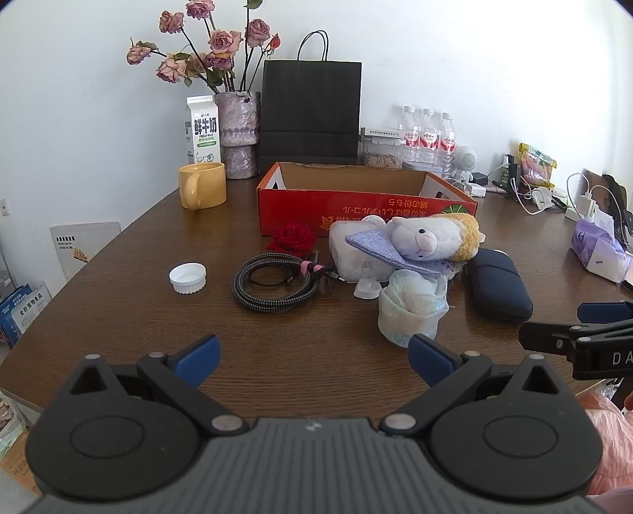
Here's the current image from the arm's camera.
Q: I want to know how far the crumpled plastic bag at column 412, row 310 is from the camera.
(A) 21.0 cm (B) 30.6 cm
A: A
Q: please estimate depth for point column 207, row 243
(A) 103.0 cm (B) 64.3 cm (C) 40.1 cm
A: C
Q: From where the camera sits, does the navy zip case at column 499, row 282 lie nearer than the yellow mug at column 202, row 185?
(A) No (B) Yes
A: B
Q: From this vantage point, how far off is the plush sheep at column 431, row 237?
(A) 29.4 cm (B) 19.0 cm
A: A
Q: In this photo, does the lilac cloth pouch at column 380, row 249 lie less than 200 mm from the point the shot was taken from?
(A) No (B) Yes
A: A
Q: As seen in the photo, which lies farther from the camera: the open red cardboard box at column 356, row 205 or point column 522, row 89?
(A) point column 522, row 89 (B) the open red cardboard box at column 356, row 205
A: A
